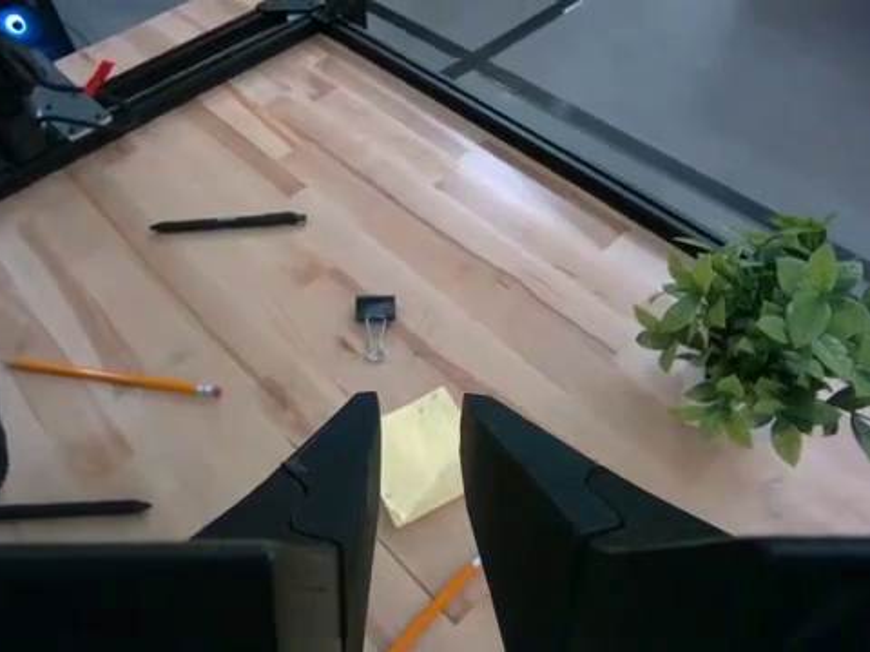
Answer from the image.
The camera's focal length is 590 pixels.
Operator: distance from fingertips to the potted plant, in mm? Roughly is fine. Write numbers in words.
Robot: Two hundred sixty-nine millimetres.
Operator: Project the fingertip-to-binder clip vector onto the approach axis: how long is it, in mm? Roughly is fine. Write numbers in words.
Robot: Three hundred fifty-three millimetres.
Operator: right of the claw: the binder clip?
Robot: Nope.
